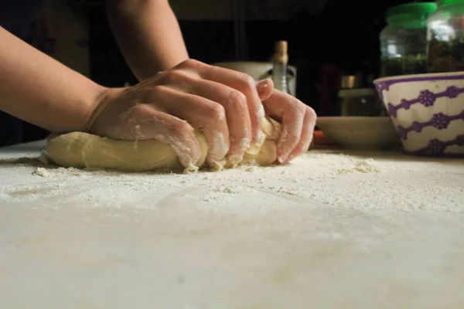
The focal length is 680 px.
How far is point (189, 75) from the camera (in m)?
0.636
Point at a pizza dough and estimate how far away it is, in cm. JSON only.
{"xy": [144, 151], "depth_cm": 62.5}
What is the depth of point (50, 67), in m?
0.641
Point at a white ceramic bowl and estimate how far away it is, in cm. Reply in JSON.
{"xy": [359, 131], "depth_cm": 85.0}
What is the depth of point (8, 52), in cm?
62.5
